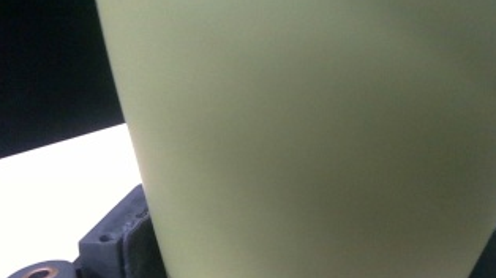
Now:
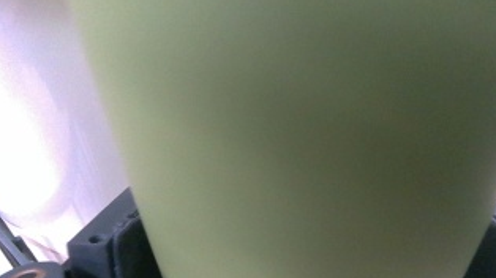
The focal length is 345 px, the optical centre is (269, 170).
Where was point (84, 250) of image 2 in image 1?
on the gripper
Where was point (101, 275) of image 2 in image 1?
on the gripper
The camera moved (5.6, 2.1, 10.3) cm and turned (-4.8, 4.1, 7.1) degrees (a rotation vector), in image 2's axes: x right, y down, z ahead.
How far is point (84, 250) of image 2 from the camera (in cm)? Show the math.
Match in image 1: it moves with the camera, so can't triangulate
Estimated depth ~ 6.5 cm
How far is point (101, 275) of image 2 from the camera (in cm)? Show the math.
Match in image 1: it moves with the camera, so can't triangulate
Estimated depth ~ 6.7 cm
